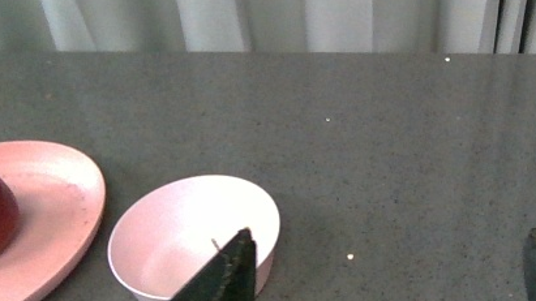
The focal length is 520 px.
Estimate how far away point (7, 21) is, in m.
0.742
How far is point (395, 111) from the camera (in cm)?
59.2
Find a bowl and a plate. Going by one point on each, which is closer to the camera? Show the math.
Bowl: at (168, 235), depth ≈ 41.3 cm
Plate: at (55, 180), depth ≈ 48.0 cm
Depths: 41.3 < 48.0
Answer: bowl
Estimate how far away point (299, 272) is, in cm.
39.4
